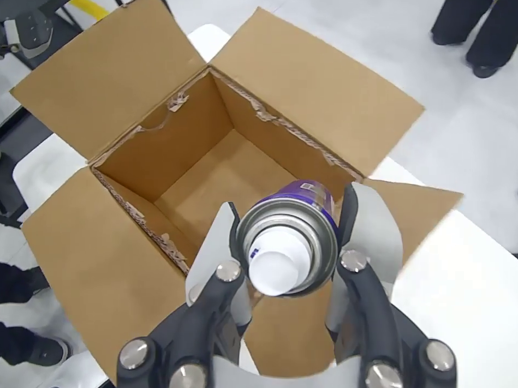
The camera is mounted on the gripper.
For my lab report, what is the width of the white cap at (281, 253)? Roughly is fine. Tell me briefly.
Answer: 21mm or so.
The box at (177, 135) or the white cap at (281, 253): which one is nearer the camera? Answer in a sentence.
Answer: I'd say the white cap.
